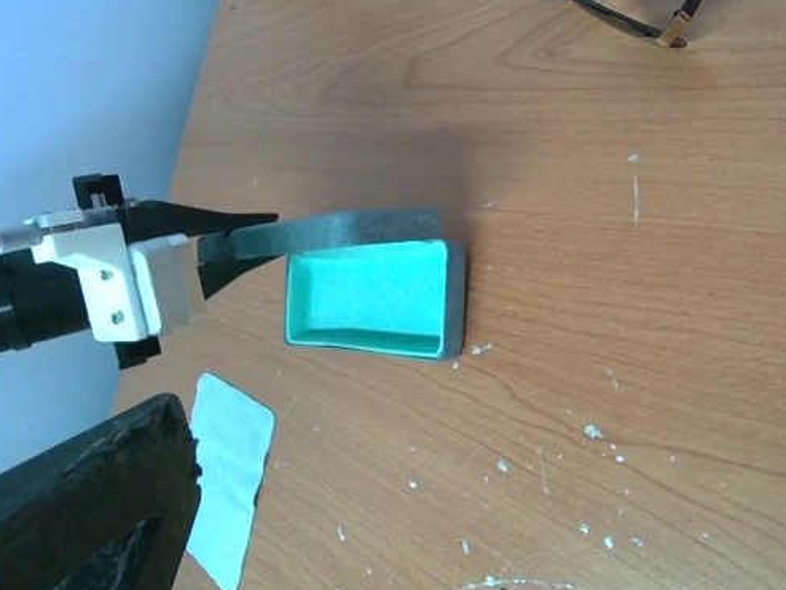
1. Relative to the gripper, how far over to the left or right is the teal case at (386, 297)?
6.7 cm to the left.
2. how far ahead along the gripper direction is the teal case at (386, 297)
24.8 cm.
